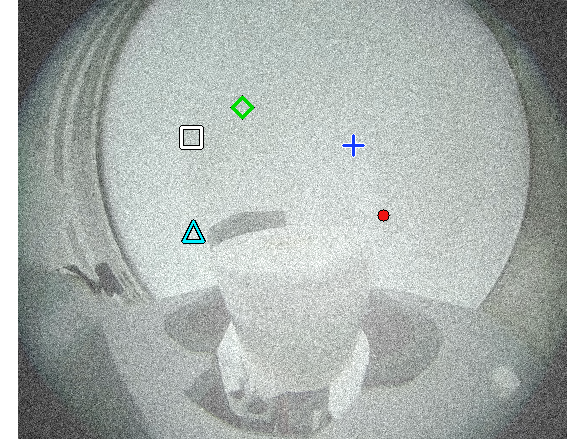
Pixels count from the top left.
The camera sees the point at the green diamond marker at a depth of 15cm.
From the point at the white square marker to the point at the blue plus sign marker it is 28cm.
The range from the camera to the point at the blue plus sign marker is 16cm.
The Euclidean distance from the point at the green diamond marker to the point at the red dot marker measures 29cm.
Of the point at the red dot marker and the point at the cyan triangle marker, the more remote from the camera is the point at the cyan triangle marker.
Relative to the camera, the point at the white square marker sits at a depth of 18cm.
